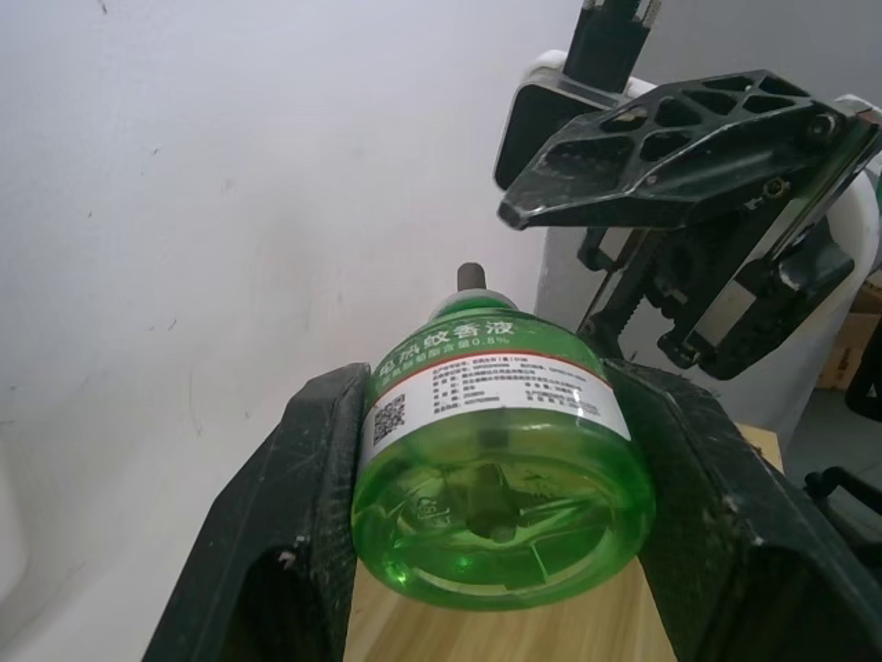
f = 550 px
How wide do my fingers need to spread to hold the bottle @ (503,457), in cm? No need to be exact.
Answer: Roughly 5cm
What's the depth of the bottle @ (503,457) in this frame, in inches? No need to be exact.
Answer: Roughly 3in
